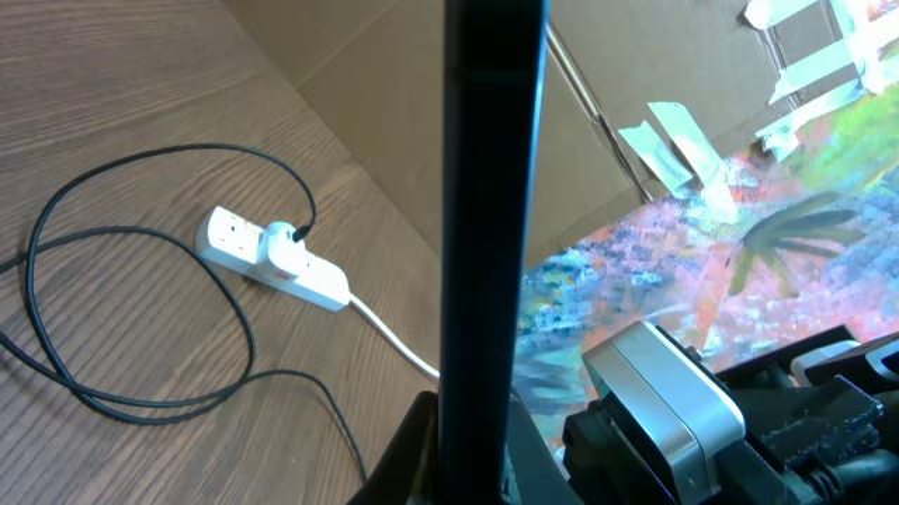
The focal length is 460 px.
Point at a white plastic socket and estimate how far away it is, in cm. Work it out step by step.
Pixel: (254, 251)
Edge pixels: (265, 284), (290, 224)
Apparent span = sqrt((290 - 265)**2 + (284 - 224)**2) = 65 px
Real span ~ 7.3 cm
Depth = focal length * real span / apparent span = 460 * 7.3 / 65 = 51.7 cm
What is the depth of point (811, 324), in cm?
111.7
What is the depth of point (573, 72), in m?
0.84
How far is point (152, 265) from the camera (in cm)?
42.5
